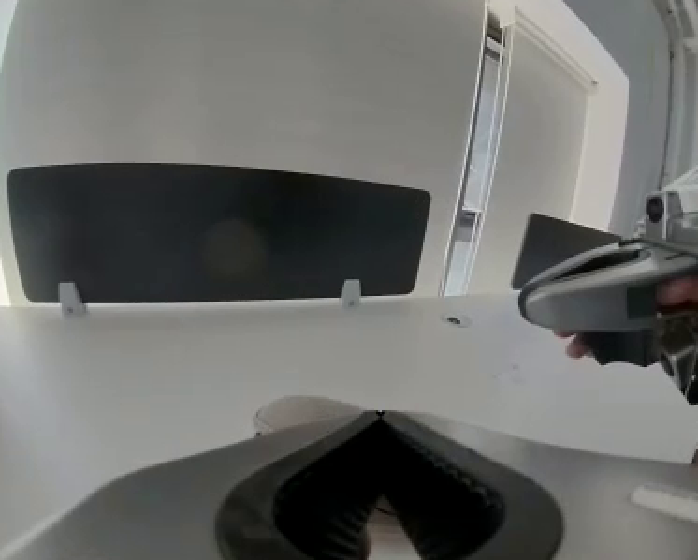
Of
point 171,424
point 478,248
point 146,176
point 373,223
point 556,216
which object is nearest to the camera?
point 171,424

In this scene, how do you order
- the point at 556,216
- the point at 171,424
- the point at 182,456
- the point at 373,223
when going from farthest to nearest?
the point at 556,216
the point at 373,223
the point at 171,424
the point at 182,456

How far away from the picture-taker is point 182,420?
26.9cm

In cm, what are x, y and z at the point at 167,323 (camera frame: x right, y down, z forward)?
(-30.4, 7.1, 43.9)

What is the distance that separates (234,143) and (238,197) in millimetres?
224

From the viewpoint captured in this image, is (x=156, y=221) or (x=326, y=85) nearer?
(x=156, y=221)

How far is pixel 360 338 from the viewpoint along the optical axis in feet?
1.556

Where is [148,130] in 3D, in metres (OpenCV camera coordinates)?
(-0.431, -0.311, 0.504)

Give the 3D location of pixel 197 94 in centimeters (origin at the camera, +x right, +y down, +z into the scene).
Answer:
(-33.4, -39.2, 51.6)

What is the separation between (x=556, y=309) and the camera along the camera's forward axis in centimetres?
12.6

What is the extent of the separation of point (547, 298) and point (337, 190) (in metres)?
0.427

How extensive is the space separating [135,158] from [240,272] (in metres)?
0.359

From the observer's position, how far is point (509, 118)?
84.6 centimetres

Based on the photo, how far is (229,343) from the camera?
41.6 centimetres

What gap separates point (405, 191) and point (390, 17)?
1.727 ft

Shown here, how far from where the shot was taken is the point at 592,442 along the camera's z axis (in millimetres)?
251

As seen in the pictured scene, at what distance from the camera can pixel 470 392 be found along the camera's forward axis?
355 mm

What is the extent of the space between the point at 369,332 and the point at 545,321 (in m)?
0.377

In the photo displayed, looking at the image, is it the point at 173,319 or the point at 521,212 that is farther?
the point at 521,212

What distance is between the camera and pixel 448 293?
107.4 cm

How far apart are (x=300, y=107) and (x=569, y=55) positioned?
4.213 feet

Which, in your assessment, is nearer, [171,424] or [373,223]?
[171,424]

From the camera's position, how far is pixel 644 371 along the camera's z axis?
0.388 meters
